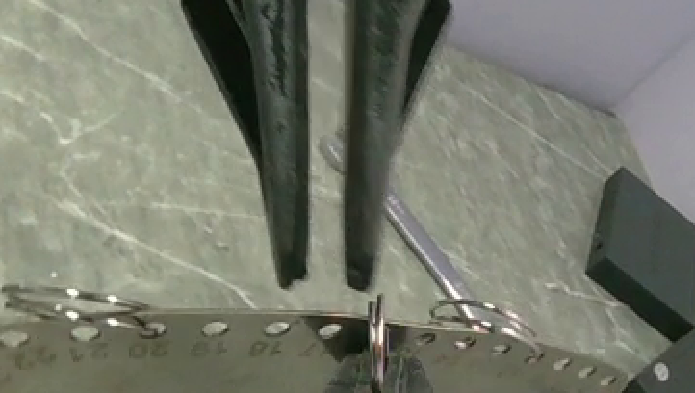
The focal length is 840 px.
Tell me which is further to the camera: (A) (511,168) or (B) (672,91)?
(B) (672,91)

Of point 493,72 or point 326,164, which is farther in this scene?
point 493,72

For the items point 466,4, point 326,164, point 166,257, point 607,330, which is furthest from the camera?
point 466,4

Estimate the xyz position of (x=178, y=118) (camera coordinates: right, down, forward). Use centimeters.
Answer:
(-10.6, -4.8, 54.8)

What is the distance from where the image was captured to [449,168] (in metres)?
0.675

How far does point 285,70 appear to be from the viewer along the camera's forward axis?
0.437ft

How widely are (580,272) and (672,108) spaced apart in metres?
0.297

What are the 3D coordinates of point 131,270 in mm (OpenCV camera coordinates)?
(-113, 40, 451)

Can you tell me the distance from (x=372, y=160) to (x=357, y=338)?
5.3 cm

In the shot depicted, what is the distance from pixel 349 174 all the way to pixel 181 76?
0.460 metres

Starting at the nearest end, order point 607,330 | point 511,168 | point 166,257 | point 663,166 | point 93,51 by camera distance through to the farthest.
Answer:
point 166,257 < point 93,51 < point 607,330 < point 511,168 < point 663,166

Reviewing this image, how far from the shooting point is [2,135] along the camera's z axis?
0.469 meters

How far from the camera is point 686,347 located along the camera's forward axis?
642 mm

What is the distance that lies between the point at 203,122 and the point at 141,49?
6.7cm

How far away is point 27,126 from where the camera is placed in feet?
1.581

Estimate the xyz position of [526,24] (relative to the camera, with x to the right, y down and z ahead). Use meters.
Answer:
(0.180, -0.170, 0.837)

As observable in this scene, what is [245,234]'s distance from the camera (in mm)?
513

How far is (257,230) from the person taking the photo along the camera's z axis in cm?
51.8

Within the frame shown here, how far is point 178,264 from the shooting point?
46.9 cm

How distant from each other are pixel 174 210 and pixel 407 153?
22.4 cm

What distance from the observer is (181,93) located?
0.567m

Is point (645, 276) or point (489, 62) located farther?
point (489, 62)

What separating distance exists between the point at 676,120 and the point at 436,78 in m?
0.292
